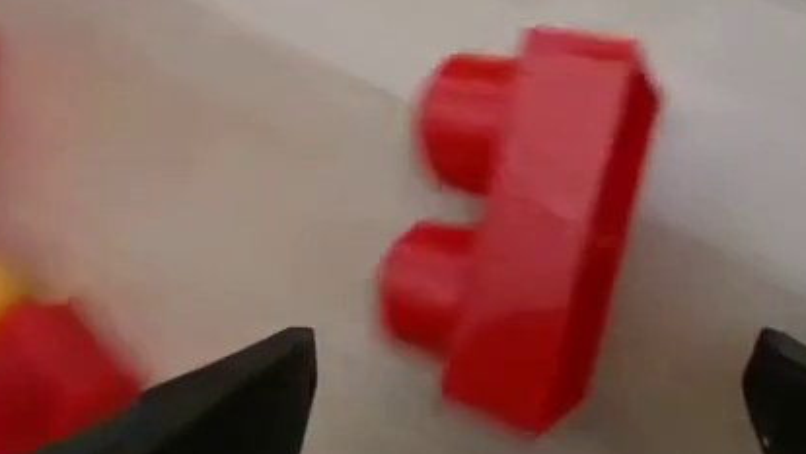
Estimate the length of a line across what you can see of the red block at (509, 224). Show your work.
Real size: about 6.3 cm
Endpoints: (465, 404), (558, 31)
Apparent size = sqrt((558 - 465)^2 + (404 - 31)^2) = 384 px
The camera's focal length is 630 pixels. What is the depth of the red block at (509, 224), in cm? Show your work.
Depth = focal length * real size / apparent size = 630 * 6.3 / 384 = 10.3 cm
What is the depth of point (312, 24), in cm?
15.1
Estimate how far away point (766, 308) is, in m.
0.124
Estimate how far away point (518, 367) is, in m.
0.102
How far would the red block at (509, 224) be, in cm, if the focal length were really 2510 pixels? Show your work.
Depth = focal length * real size / apparent size = 2510 * 6.3 / 384 = 41.2 cm
